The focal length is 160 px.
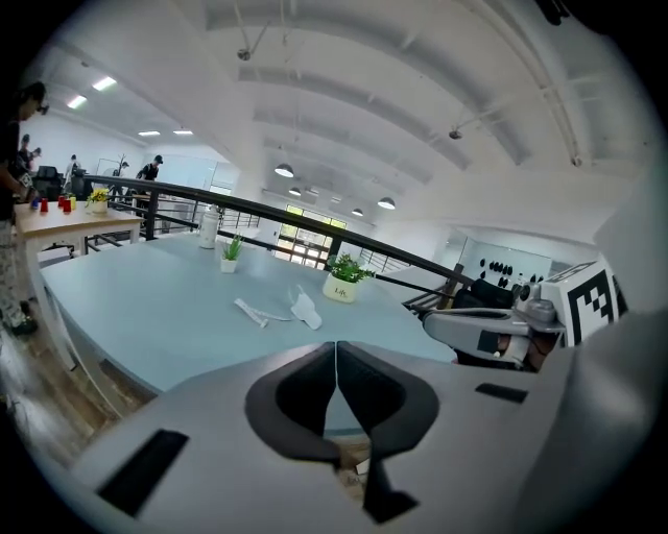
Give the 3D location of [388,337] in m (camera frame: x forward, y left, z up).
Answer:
(0.428, -0.156, -0.204)

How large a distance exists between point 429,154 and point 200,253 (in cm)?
469.3

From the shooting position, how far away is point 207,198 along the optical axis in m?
0.757

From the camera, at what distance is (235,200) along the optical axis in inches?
31.55

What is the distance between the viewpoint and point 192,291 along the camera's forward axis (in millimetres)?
299

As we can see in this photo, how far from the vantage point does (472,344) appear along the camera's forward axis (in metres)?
0.106

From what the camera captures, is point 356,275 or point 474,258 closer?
point 356,275

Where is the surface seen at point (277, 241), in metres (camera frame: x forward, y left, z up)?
(6.610, 2.536, 1.160)

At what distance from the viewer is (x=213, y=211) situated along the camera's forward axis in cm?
57.0

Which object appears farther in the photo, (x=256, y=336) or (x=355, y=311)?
(x=355, y=311)

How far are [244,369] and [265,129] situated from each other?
5468 mm

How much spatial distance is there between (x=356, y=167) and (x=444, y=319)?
536.3 cm

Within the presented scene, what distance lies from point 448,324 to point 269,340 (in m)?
0.286

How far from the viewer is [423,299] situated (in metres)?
3.271

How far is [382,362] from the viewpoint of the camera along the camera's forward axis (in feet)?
0.257

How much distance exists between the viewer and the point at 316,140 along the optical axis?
3.627 m

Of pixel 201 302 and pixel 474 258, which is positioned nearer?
pixel 201 302

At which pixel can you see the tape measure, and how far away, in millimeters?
(306, 310), 372 millimeters
